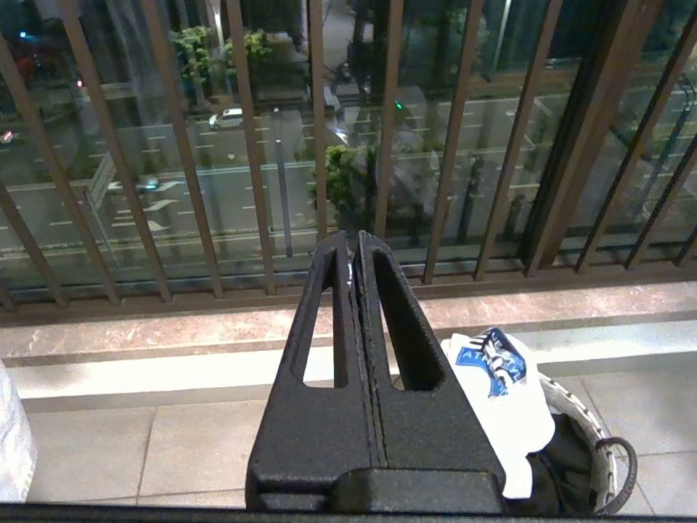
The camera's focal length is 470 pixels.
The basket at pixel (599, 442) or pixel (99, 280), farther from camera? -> Pixel (99, 280)
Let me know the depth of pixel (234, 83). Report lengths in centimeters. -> About 80.0 centimeters
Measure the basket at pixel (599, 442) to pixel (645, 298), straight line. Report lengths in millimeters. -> About 510 millimeters
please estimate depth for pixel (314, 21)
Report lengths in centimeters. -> About 74.4 centimeters
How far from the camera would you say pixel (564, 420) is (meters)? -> About 0.934 meters
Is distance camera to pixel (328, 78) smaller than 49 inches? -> Yes
